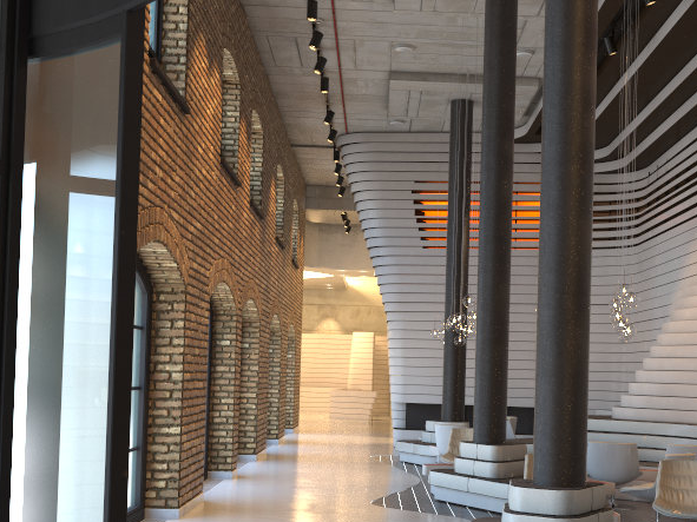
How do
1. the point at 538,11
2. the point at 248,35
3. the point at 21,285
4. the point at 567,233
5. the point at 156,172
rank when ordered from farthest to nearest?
the point at 248,35
the point at 538,11
the point at 156,172
the point at 567,233
the point at 21,285

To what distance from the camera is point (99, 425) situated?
299cm

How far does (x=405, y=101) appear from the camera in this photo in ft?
57.8

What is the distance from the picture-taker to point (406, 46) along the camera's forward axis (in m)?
15.0

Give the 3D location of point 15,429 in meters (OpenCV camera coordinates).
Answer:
(-1.01, 0.52, 3.22)

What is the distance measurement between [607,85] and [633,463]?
6.70m

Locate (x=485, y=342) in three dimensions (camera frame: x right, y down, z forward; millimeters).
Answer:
(1526, 907, 11505)

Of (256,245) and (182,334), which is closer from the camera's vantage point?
(182,334)

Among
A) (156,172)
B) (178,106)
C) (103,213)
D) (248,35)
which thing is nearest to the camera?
(103,213)

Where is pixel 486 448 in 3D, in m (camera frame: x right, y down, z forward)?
(1.51, 2.05, 11.21)

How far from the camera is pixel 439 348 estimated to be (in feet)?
66.1

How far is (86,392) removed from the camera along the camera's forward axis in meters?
3.05

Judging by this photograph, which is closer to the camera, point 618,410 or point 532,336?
point 618,410

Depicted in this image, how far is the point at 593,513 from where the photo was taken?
7.02 m

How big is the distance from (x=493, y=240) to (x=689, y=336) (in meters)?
4.17

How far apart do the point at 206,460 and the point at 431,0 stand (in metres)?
6.50

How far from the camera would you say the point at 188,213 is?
1024 centimetres

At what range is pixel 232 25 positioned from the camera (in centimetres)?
1308

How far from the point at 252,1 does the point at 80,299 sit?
11108mm

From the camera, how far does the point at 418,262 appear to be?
20.3 metres

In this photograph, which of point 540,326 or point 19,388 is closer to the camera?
point 19,388

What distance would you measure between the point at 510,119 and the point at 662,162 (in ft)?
23.2

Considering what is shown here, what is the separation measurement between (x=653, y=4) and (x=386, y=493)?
6692 millimetres
